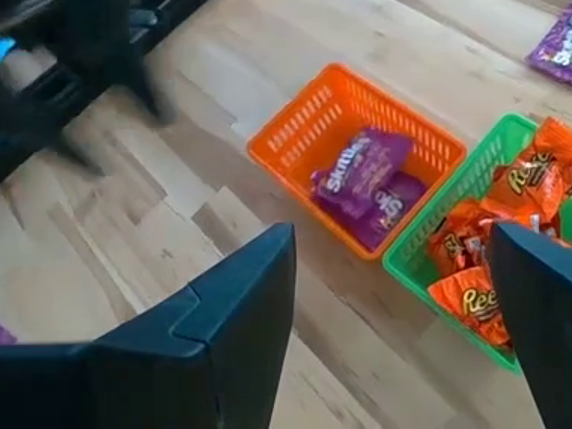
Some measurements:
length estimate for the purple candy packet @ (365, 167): 7.6 centimeters
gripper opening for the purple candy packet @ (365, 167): 4.6 centimeters
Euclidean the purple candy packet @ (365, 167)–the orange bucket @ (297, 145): 7.6 centimeters
